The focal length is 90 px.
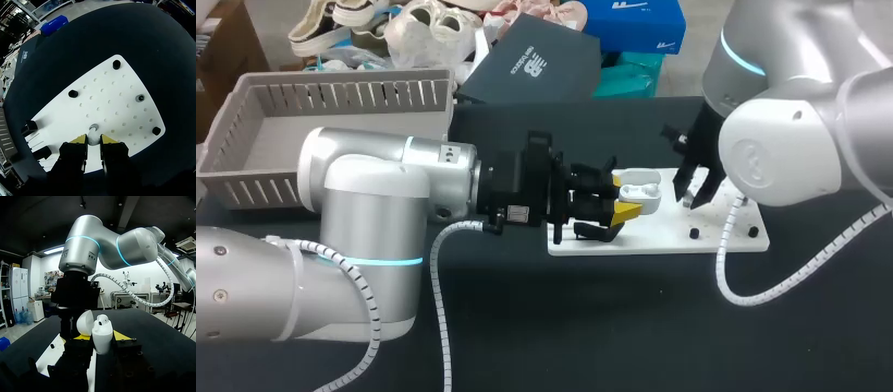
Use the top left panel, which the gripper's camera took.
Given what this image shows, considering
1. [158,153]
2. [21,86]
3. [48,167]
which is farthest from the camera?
[21,86]

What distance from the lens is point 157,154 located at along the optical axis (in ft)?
0.358

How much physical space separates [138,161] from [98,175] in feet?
0.286

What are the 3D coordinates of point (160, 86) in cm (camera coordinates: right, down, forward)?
(10.9, -2.1, 12.1)

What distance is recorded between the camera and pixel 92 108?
0.425 ft

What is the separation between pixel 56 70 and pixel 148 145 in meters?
0.221

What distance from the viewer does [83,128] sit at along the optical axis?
0.130 m

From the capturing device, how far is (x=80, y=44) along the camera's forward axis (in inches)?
5.99

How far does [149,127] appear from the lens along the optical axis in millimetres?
113

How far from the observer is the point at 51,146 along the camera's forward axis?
0.137 meters

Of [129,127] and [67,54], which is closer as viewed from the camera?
[129,127]

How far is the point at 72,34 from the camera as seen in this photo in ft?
0.522

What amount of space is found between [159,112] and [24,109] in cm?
30.6

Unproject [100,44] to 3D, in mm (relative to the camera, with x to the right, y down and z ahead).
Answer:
(5, -105, 145)

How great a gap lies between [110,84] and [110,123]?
0.059 m

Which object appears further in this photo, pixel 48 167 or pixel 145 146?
pixel 48 167

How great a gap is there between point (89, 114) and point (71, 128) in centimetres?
4.0

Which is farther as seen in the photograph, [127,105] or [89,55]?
[89,55]

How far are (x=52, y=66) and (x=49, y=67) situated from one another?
1.0 centimetres

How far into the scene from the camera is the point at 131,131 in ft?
0.385

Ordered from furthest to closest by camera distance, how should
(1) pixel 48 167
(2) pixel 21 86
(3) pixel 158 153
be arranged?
(2) pixel 21 86 → (1) pixel 48 167 → (3) pixel 158 153

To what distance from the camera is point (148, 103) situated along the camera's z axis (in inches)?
4.59

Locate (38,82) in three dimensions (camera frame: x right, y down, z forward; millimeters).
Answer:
(-135, -38, 163)
